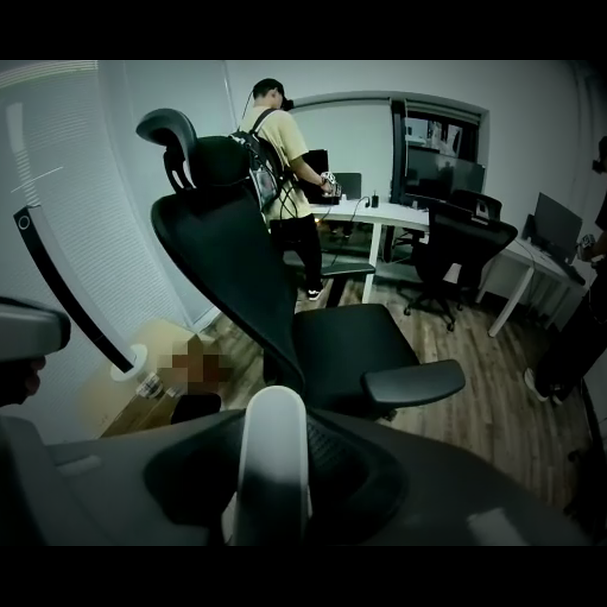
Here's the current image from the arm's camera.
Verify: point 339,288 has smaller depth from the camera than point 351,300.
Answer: Yes.
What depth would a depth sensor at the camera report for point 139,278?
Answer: About 85.5 centimeters.
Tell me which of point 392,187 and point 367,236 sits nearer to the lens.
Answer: Point 392,187.
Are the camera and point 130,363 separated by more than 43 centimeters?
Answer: Yes.
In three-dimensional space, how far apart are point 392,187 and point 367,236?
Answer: About 135.9 centimeters.
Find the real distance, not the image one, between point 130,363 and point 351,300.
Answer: About 171.6 centimeters.
